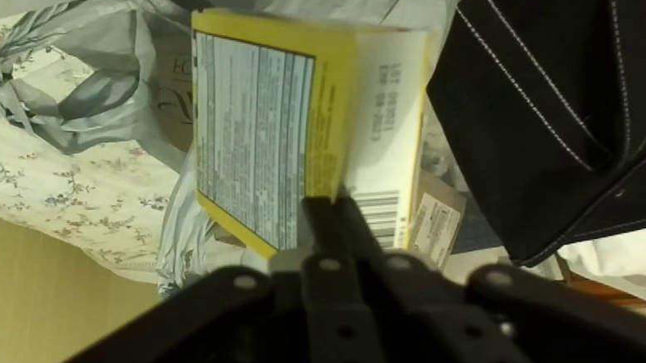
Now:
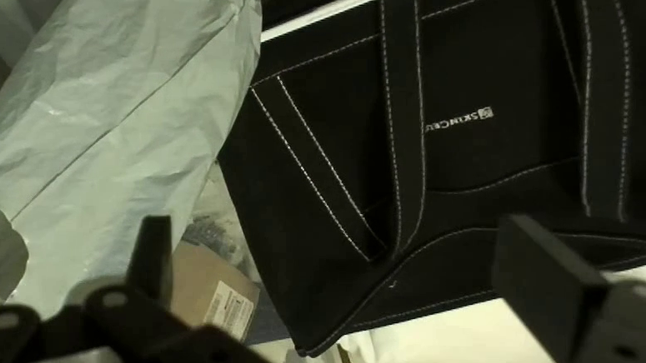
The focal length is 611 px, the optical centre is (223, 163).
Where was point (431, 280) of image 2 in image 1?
out of view
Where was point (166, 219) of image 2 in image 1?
moved
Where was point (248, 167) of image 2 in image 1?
[454, 83]
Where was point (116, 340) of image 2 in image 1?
on the gripper
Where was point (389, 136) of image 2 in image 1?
[615, 39]
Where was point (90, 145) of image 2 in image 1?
hidden
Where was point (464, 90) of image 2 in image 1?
out of view
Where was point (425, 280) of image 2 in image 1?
out of view
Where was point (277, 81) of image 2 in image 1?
out of view
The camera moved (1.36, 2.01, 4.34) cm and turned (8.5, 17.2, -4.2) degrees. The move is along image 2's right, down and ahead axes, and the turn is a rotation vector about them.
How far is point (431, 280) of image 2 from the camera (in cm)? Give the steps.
Same point in image 1: out of view, so can't triangulate
Estimated depth ≈ 57.9 cm
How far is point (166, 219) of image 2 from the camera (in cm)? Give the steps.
Same point in image 1: it moved, so can't triangulate
Estimated depth ≈ 15.3 cm
